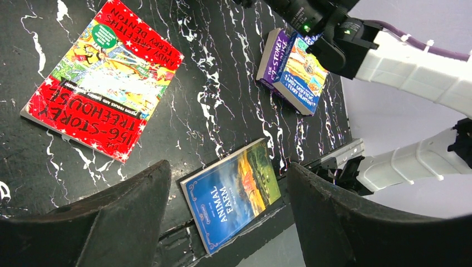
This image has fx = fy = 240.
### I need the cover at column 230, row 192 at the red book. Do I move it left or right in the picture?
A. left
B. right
A

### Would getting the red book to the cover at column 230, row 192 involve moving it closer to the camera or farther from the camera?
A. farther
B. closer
A

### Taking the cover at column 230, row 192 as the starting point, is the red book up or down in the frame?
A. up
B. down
A

